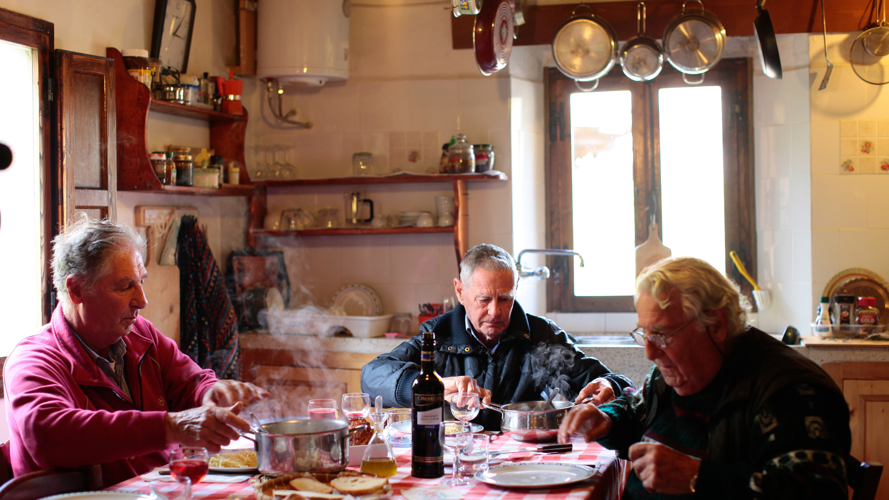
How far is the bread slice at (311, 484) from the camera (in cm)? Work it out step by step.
Edge pixels: (289, 483), (333, 488)
True size: about 9.1 cm
Size in pixels = sqrt((333 - 289)^2 + (488 - 483)^2) = 44 px
Focal length: about 770 px
Distance = focal length * true size / size in pixels = 770 * 9.1 / 44 = 159.2 cm
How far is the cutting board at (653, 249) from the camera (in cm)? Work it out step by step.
Edge pixels: (635, 272), (670, 251)
True size: about 22.8 cm
Size in pixels = sqrt((670 - 635)^2 + (272 - 251)^2) = 41 px
Distance = focal length * true size / size in pixels = 770 * 22.8 / 41 = 428.2 cm
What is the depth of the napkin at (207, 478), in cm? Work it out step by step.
Edge pixels: (143, 474), (251, 476)
True size: about 24.7 cm
Size in pixels = sqrt((251 - 143)^2 + (476 - 474)^2) = 108 px
Distance = focal length * true size / size in pixels = 770 * 24.7 / 108 = 176.1 cm
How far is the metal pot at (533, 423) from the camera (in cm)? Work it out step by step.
Edge pixels: (487, 408), (572, 402)
True size: about 22.7 cm
Size in pixels = sqrt((572 - 487)^2 + (408 - 402)^2) = 85 px
Distance = focal length * true size / size in pixels = 770 * 22.7 / 85 = 205.6 cm
